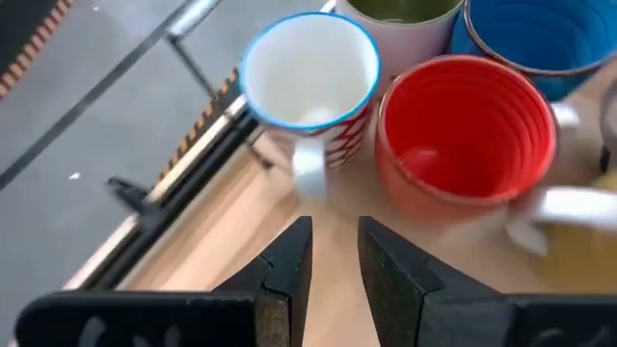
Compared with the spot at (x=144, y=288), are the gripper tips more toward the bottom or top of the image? The gripper tips are nearer the top of the image than the spot at (x=144, y=288).
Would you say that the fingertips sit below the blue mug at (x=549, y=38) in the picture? Yes.
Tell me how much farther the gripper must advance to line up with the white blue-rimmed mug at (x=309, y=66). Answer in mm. The white blue-rimmed mug at (x=309, y=66): 130 millimeters.
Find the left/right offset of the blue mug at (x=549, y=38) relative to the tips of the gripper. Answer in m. Close to 0.152 meters to the right.
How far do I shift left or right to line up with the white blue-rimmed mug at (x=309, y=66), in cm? From here, 1.1 centimeters to the left.
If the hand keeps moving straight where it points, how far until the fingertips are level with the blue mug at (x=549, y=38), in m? 0.132 meters along the approach axis.
